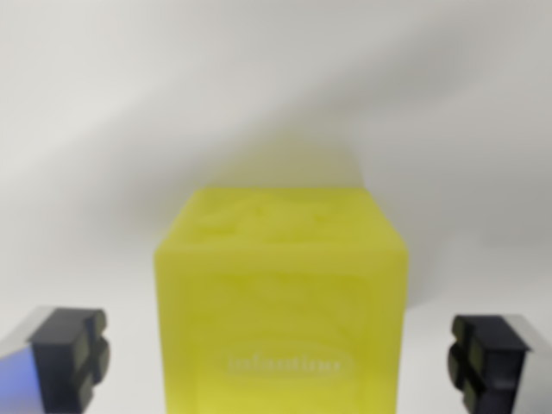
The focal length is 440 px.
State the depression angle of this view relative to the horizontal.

75 degrees

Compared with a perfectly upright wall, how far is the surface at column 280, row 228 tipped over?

3 degrees

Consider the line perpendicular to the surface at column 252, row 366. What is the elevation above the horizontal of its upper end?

89 degrees

